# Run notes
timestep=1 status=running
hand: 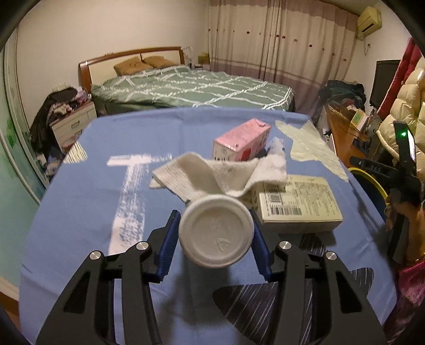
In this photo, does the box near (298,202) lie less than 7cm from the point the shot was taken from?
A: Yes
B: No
B
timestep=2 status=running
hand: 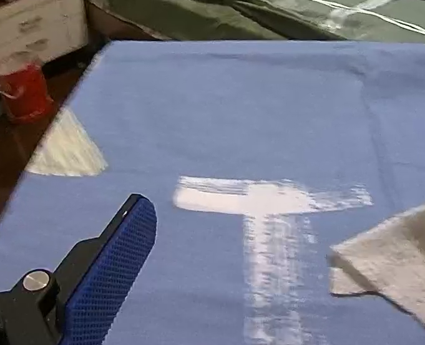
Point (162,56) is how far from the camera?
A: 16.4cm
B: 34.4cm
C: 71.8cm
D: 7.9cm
B
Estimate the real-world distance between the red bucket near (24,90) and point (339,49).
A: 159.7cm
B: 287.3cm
A
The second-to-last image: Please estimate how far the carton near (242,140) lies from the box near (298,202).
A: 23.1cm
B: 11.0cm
B
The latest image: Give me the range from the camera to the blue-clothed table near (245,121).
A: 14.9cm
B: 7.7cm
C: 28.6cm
C
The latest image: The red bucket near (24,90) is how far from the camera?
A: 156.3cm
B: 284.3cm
A
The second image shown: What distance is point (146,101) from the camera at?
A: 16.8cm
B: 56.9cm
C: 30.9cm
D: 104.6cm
C
